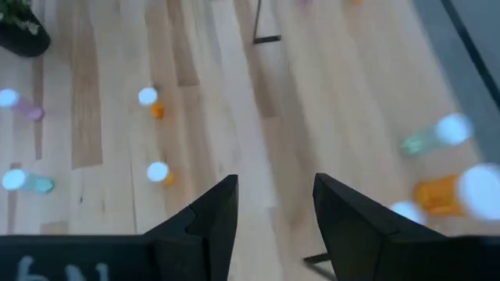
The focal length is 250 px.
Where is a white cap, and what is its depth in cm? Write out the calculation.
Location: (480, 179)
Opposite edges: (478, 165), (478, 218)
Size in the image = 218 − 165 = 53 px
Actual size ≈ 4.7 cm
Depth = focal length × actual size ÷ size in the image = 250 × 4.7 ÷ 53 = 22.2 cm
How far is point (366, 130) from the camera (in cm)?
29.4
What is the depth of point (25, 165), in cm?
38.8
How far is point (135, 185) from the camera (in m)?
0.394
